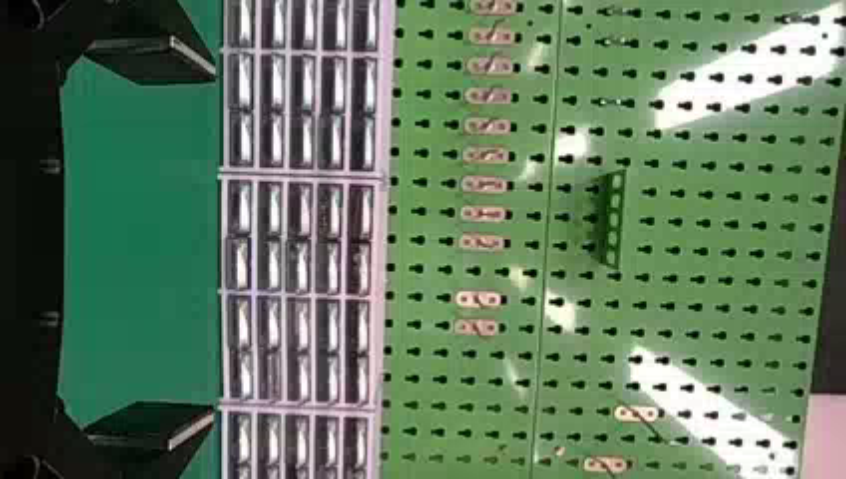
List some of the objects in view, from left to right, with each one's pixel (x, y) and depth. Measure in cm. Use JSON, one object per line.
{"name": "silver metal part", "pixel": [242, 422], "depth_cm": 62.0}
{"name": "green perforated board", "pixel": [607, 242], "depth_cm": 71.8}

